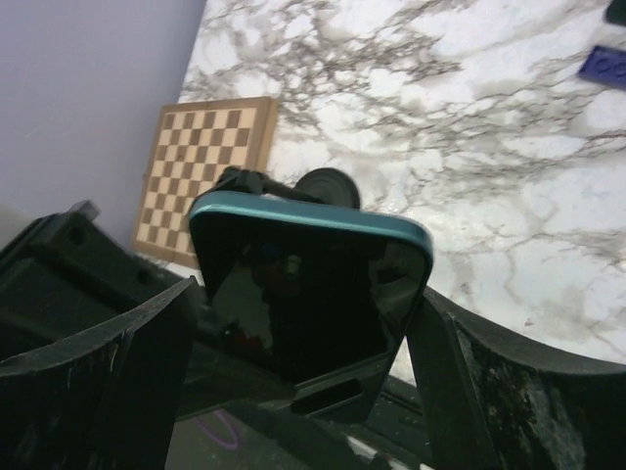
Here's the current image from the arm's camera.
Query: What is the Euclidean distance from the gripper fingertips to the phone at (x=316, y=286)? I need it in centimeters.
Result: approx. 3.0 centimeters
